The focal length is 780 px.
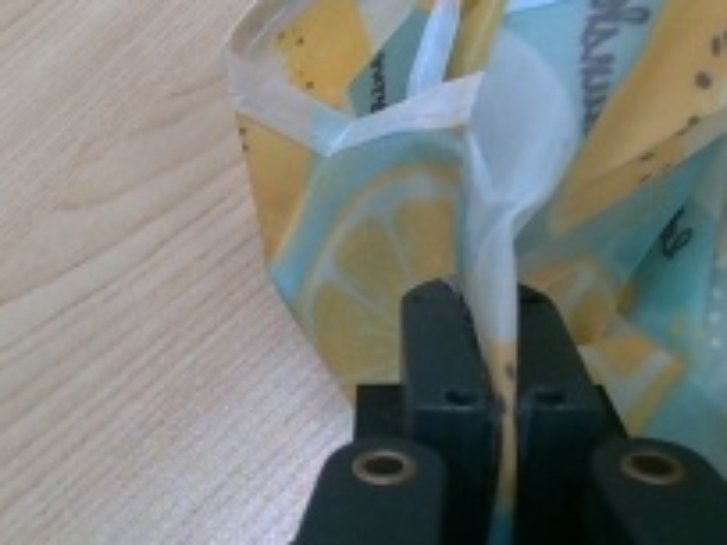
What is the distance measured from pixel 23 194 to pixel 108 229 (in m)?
0.021

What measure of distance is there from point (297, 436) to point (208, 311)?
0.095 ft

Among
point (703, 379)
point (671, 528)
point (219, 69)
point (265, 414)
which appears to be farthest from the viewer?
point (219, 69)

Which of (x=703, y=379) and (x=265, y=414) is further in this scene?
(x=265, y=414)

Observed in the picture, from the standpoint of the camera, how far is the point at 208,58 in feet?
0.530

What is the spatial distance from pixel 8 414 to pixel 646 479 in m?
0.118

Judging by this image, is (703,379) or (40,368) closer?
(703,379)

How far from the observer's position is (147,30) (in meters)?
0.166

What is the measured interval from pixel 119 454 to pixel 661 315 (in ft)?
0.311

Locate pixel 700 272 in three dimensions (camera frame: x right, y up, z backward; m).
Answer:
(0.051, 0.000, -0.116)

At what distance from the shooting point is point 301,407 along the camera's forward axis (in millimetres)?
135

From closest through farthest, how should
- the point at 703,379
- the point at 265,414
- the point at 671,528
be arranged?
the point at 671,528, the point at 703,379, the point at 265,414

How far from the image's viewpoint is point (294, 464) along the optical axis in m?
0.132

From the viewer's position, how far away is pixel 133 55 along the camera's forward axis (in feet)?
0.540

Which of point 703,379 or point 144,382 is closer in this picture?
point 703,379

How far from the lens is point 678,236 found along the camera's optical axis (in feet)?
0.387

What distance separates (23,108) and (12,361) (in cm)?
5.4

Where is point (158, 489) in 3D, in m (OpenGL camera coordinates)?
(-0.036, -0.038, -0.134)

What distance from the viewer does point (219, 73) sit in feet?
0.525

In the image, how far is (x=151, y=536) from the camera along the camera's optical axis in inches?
5.19

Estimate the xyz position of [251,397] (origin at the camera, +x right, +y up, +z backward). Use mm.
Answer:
(-20, -22, -137)

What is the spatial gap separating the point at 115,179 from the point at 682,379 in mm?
111

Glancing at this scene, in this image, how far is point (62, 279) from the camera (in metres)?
0.150
